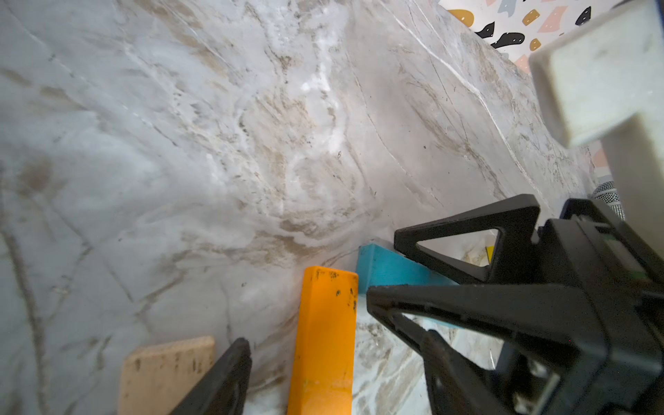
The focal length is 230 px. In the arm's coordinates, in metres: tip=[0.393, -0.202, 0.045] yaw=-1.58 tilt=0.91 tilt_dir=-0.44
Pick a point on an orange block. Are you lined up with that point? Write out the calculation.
Orange block: pixel (323, 341)
Where the gripper would land if lowered straight down: (309, 341)
Offset right in the picture ≈ 0.008 m
Offset up in the picture ≈ -0.001 m
Picture right, in the arm's axes = (cos(yaw), sin(yaw)) = (cos(-1.58), sin(-1.58)) = (-0.009, -1.000)
Picture up, in the arm's axes = (-sin(yaw), cos(yaw)) = (1.000, -0.009)
Move = offset right × picture right + offset up × picture up = 0.008 × (-0.009, -1.000) + (-0.001) × (1.000, -0.009) = (-0.001, -0.008) m
New position = tip + move = (0.393, -0.202) + (-0.001, -0.008) = (0.392, -0.210) m
Distance to move = √((-0.001)² + (-0.008)²) = 0.008 m
Lined up (within 0.02 m)? 0.008 < 0.02, so yes
